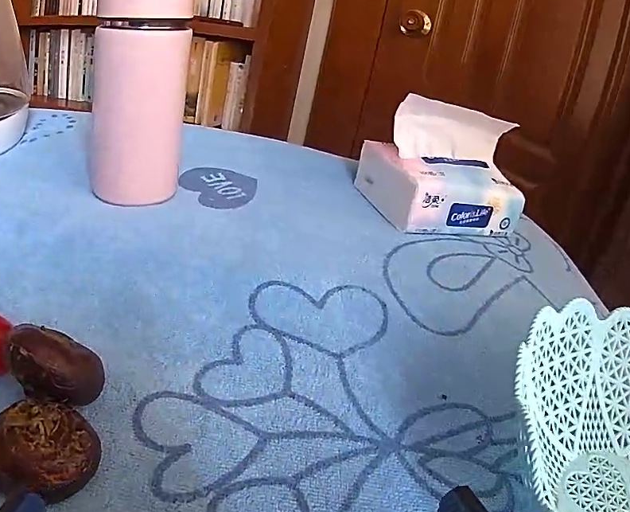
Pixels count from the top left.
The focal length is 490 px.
Operator: Which is closest to the camera between the surface at <515, 425> and the surface at <291, 500>?
Robot: The nearer one is the surface at <291, 500>.
Operator: Find the distance between the surface at <178, 342> and the camera.
Robot: It's roughly 21.6 centimetres from the lens.
Operator: Looking at this photo, what's the depth of the surface at <138, 52>?
Robot: Roughly 27.7 centimetres.
Operator: Camera-to-surface at <625, 477> range?
Robot: Roughly 20.4 centimetres from the viewpoint.
Operator: How far into the scene is the surface at <508, 74>, counting from the camera?
Robot: Looks like 104.7 centimetres.
